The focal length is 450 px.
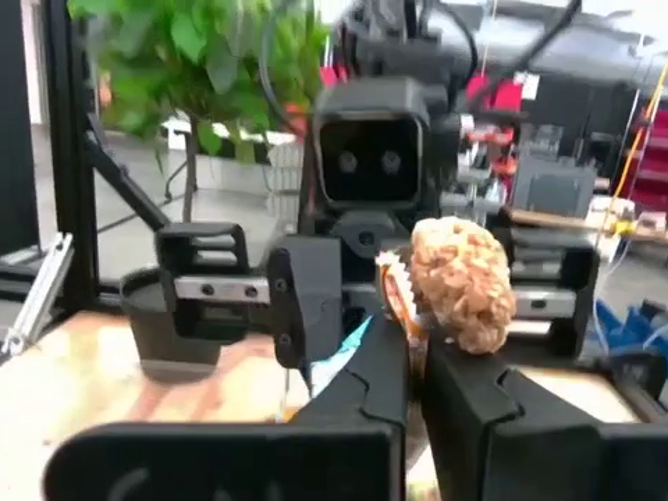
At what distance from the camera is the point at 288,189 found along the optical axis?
2777 millimetres

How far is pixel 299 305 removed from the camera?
0.17m

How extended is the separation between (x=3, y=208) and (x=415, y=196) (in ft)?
10.61

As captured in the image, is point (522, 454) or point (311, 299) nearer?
point (522, 454)

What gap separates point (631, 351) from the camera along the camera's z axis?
57.9cm

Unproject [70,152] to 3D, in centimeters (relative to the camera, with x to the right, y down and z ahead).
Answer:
(-31.9, -11.9, 57.0)

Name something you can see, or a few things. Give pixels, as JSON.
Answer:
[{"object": "wrapper", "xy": [348, 348]}]

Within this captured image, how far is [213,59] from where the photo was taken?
35.6cm

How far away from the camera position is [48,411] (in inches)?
17.41

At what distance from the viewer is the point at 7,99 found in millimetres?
2699

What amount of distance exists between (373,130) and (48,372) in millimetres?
487

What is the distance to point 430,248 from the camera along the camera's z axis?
9.0cm

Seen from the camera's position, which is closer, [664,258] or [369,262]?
[369,262]

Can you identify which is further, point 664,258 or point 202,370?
point 664,258

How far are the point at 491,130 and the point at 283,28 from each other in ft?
5.95

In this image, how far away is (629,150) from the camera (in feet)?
12.53

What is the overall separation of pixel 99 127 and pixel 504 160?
182.6 cm

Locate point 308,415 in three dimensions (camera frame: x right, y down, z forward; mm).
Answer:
(-3, 22, 60)
